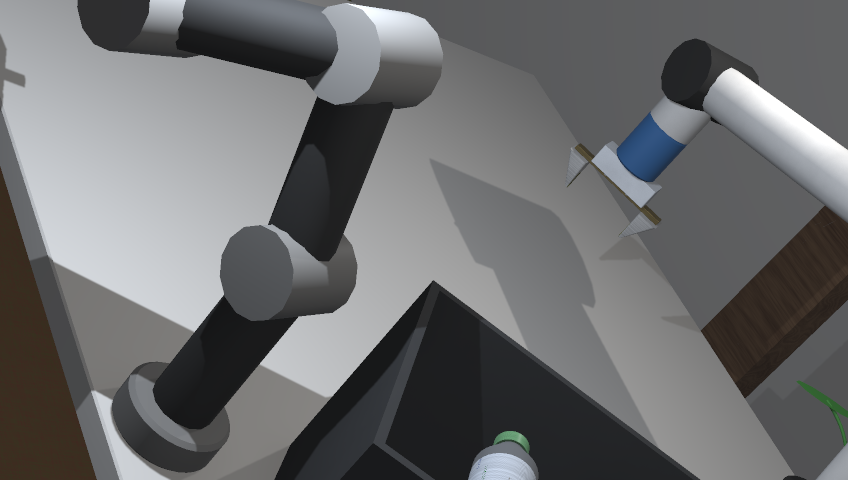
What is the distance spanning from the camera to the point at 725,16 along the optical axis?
361.9 centimetres

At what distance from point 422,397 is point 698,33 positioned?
8.014 ft

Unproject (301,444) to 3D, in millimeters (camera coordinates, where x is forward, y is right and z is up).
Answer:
(1377, -106, -178)

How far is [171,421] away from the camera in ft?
4.245

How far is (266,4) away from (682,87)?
0.733 meters

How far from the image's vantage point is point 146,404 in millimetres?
1290

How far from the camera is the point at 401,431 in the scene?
139.6 centimetres

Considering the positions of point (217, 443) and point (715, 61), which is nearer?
point (217, 443)

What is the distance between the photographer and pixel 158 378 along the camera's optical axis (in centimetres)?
131.6

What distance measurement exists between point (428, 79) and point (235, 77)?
73.8cm

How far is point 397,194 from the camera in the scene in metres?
1.942

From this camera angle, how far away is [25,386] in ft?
7.853

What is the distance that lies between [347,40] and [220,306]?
9.71 inches

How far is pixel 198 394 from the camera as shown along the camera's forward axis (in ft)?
4.200

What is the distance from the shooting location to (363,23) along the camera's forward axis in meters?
1.153

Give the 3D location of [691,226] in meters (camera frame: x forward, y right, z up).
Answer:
(3.710, 0.626, 0.032)

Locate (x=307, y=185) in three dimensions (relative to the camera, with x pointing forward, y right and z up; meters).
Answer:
(1.204, -0.088, 0.041)

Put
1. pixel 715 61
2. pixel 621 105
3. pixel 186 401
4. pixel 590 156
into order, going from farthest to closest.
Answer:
pixel 621 105 → pixel 590 156 → pixel 715 61 → pixel 186 401

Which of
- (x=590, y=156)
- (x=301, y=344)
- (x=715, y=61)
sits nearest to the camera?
(x=301, y=344)

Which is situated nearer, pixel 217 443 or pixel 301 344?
pixel 217 443

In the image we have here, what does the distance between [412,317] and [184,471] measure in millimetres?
227

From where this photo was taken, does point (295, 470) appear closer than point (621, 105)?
Yes

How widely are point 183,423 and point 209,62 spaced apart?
2.278 ft
